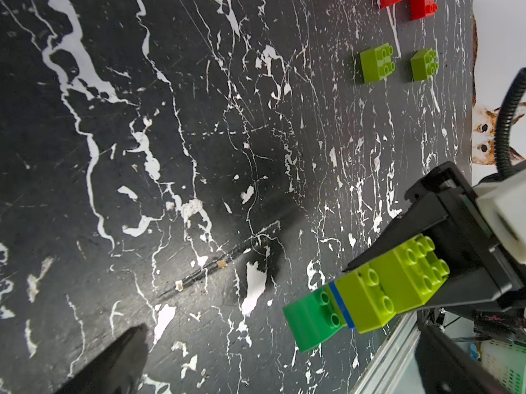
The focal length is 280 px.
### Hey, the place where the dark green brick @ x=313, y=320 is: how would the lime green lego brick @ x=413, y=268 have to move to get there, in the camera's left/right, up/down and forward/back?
Left by 5.7 centimeters, then down by 3.6 centimeters, then forward by 1.5 centimeters.

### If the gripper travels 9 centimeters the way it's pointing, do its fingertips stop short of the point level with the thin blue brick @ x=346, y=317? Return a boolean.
False

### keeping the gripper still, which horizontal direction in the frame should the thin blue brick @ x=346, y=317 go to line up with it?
Left.

